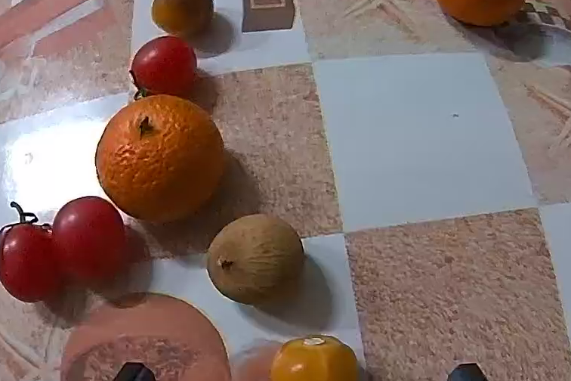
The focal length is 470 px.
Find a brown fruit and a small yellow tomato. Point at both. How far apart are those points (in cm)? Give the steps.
Brown fruit: at (255, 255), depth ≈ 11.4 cm
Small yellow tomato: at (314, 371), depth ≈ 11.0 cm
Gap across the image ≈ 3.1 cm
Depth gap = 11.4 - 11.0 = 0.4 cm
Distance = sqrt(gap across the image^2 + depth gap^2) = sqrt(3.1^2 + 0.4^2) = 3.1 cm
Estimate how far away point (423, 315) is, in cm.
13.1
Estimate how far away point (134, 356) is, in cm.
12.8
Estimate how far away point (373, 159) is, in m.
0.145
